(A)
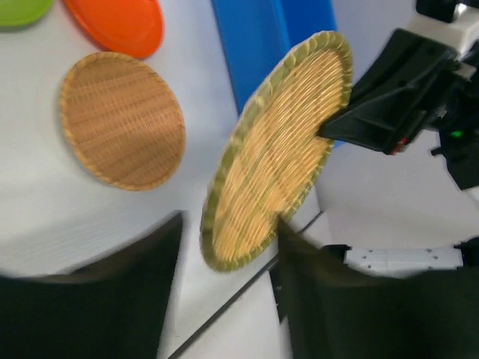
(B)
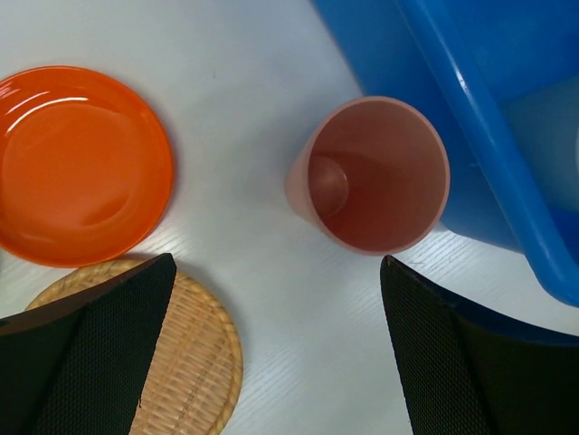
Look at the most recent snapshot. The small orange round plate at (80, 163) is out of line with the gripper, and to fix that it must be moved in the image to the right.
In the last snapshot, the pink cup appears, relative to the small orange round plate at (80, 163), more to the right.
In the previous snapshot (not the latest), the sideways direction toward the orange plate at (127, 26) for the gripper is left.
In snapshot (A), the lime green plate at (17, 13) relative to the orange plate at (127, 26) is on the left.
